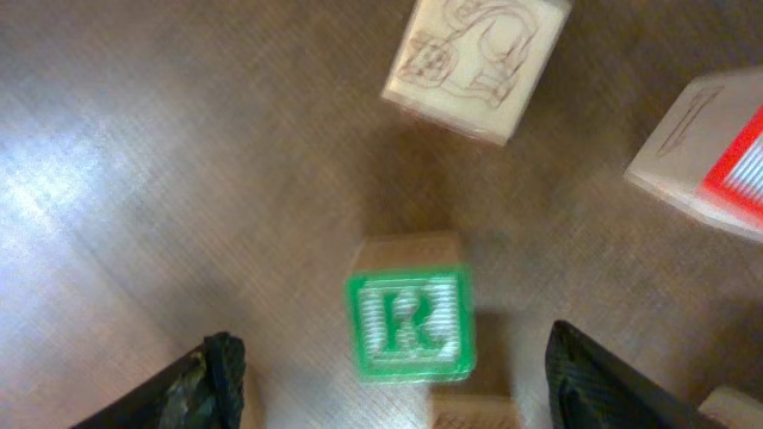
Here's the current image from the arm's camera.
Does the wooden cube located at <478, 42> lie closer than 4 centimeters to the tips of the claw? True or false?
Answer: false
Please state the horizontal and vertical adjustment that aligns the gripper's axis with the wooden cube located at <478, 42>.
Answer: right 2.2 centimeters / up 6.9 centimeters
